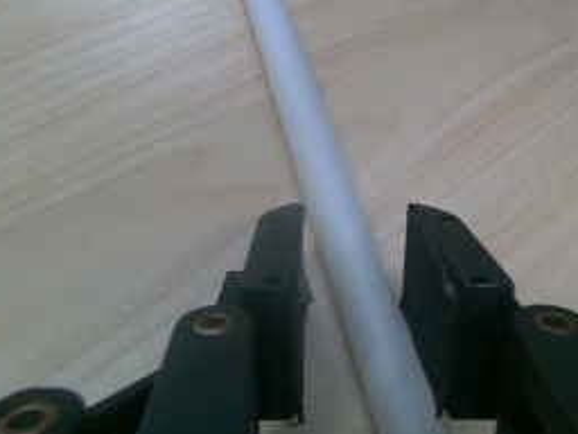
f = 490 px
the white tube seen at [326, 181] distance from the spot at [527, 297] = 57 mm
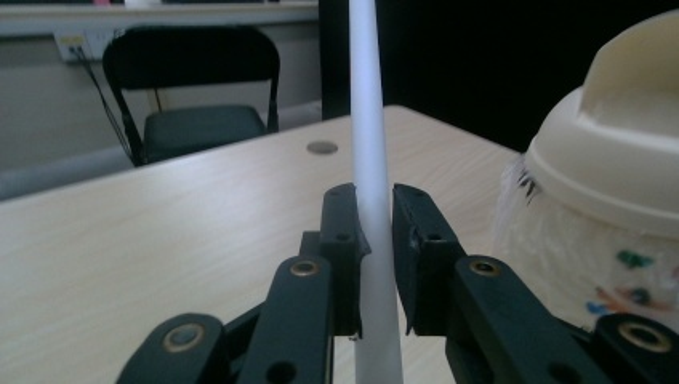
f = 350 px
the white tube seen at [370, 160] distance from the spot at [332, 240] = 44 mm
